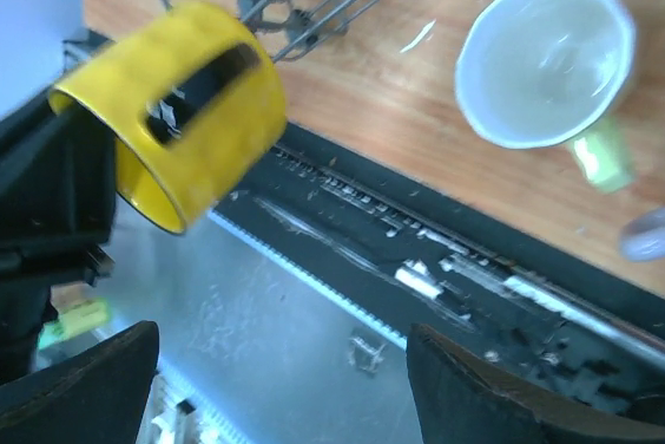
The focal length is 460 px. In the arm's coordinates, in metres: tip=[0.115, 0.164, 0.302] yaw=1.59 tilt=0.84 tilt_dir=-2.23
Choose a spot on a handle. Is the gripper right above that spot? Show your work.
Handle: pixel (599, 149)
Spot straight below the gripper: (538, 192)
Error right in the image ~ 0.049 m
Error up in the image ~ 0.045 m
Image right, in the arm's axes = (cos(yaw), sin(yaw)) = (cos(1.59), sin(1.59)) = (-0.019, 1.000)
Image up, in the arm's axes = (-sin(yaw), cos(yaw)) = (-1.000, -0.019)
Move = error right * image right + error up * image up = 0.049 * (-0.019, 1.000) + 0.045 * (-1.000, -0.019) = (-0.046, 0.048) m
New position = tip + move = (0.115, 0.164) + (-0.046, 0.048) = (0.069, 0.212) m
Length of the move = sqrt((-0.046)**2 + 0.048**2) = 0.066 m
Lined up (within 0.02 m)? 0.066 >= 0.02, so no
